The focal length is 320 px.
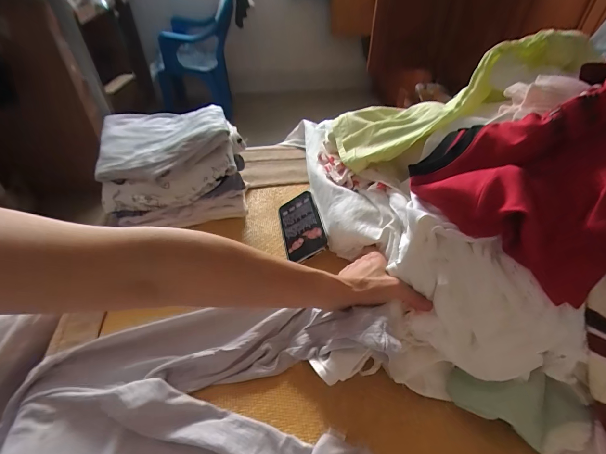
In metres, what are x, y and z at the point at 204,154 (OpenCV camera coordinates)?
(-0.167, -0.123, 0.543)

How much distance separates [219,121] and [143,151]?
140mm

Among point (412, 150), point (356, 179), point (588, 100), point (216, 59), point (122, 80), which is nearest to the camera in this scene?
point (588, 100)

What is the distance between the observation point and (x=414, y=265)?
37.2cm

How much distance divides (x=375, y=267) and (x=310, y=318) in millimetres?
103

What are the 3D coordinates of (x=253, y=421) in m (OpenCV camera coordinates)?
(-0.052, 0.207, 0.342)

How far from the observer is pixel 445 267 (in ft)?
1.200

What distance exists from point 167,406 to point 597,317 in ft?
1.462

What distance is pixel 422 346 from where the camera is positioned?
1.241 ft

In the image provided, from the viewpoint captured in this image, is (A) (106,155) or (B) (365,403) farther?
(A) (106,155)

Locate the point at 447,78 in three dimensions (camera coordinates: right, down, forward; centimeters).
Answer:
(67.4, -69.5, 148.9)

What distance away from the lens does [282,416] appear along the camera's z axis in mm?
352

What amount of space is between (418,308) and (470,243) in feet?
0.321

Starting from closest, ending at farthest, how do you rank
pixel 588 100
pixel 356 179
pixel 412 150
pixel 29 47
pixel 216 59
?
1. pixel 588 100
2. pixel 412 150
3. pixel 356 179
4. pixel 29 47
5. pixel 216 59

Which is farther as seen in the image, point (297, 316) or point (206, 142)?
point (206, 142)

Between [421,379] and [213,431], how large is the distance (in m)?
0.232

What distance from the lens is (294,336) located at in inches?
15.63

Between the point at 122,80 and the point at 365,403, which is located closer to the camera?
the point at 365,403

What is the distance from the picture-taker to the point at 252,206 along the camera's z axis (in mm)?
627

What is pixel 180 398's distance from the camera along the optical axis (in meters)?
0.347

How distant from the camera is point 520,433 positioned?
33.0cm

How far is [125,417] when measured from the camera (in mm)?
334

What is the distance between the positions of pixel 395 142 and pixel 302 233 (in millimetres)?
204
